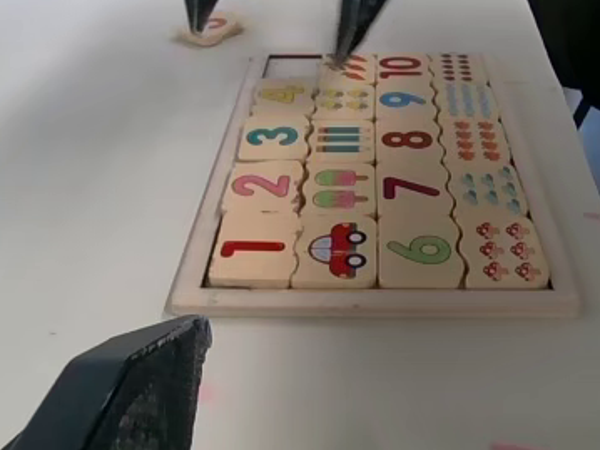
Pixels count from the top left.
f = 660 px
From the lens, pixel (595, 335) is about 197 mm away.
The 3D distance between the board at (371, 305) and pixel (540, 235) comes to 73 mm.
From where the picture was taken, pixel (453, 393) is about 183 mm away.
Pixel (341, 286) lies at roughly 218 mm from the camera.
